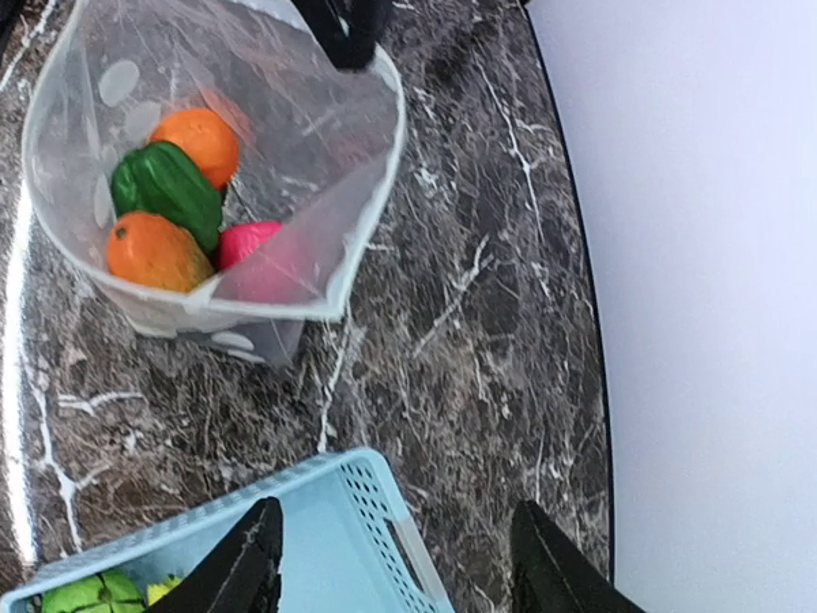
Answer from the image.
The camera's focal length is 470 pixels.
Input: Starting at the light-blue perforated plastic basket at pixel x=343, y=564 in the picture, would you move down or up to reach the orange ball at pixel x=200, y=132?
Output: up
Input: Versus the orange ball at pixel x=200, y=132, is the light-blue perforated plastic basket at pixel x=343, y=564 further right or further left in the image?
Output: right
